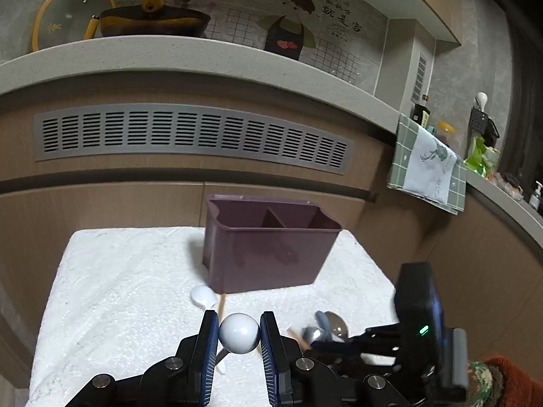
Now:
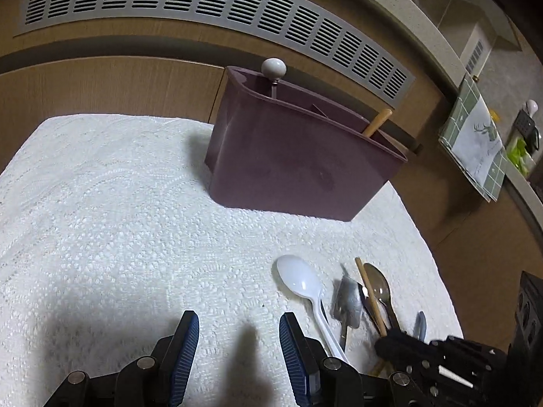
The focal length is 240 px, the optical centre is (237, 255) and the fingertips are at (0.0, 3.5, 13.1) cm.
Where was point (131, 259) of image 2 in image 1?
[168, 335]
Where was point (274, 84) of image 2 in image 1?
[238, 204]
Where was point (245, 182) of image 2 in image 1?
[230, 277]
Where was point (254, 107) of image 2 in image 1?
[225, 235]
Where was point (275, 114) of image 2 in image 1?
[240, 234]
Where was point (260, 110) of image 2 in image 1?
[230, 233]
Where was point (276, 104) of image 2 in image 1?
[239, 231]
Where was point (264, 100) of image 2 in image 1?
[231, 230]
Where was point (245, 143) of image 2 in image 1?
[225, 252]
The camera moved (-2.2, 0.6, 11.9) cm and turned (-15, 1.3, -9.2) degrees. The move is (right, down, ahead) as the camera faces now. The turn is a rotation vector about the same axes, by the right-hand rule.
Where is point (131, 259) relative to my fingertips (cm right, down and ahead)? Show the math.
Same point in image 1: (168, 335)
Lens distortion: too large to triangulate
Depth ≈ 15.2 cm
Right of the camera ≈ -7.2 cm
Down from the camera ≈ 0.3 cm
Offset = (right, down, depth) - fingertips = (-7.2, 0.3, 15.2) - (0.0, 3.5, 13.1) = (-7.2, -3.2, 2.1) cm
Between the fingers? no
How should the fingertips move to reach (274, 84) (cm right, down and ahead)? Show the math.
Same point in image 1: (238, 204)
Lens distortion: too large to triangulate
Depth ≈ 17.5 cm
Right of the camera ≈ 3.3 cm
Down from the camera ≈ -15.4 cm
Offset = (right, down, depth) - fingertips = (3.3, -15.4, 17.5) - (0.0, 3.5, 13.1) = (3.3, -18.9, 4.4) cm
Between the fingers? no
